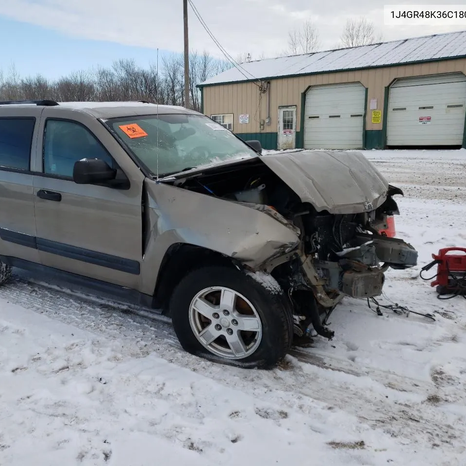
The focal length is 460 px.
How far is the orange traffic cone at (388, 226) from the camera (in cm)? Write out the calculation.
Edge pixels: (388, 216), (388, 237)
Real size ≈ 25.4 cm
Size in pixels = 237 − 216 = 21 px
Depth = focal length × real size ÷ size in pixels = 460 × 25.4 ÷ 21 = 556.4 cm
